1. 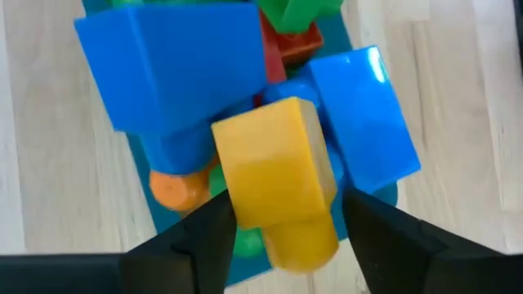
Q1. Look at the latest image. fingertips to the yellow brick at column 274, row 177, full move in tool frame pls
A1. 7 mm to the left, 19 mm up and 22 mm back in the gripper frame.

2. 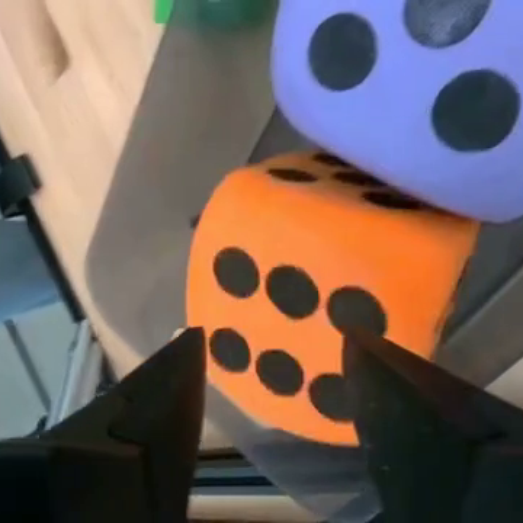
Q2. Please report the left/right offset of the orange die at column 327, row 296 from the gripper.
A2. 17 mm to the right, approximately.

